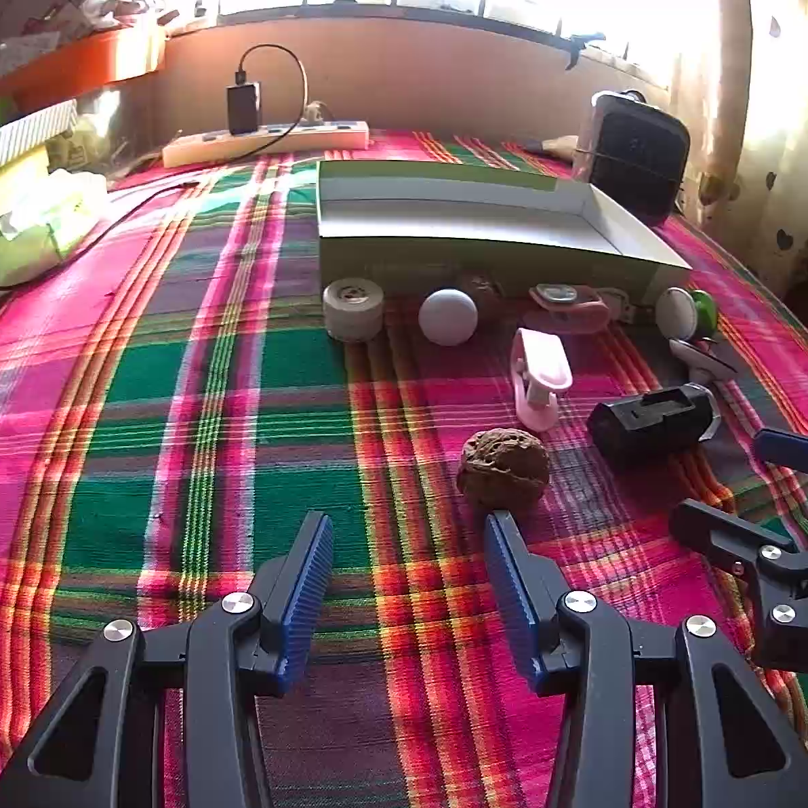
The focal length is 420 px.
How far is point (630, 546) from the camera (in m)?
0.131
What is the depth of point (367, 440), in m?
0.152
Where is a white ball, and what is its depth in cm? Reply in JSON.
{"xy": [447, 314], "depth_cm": 17.6}
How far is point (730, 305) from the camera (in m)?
0.280
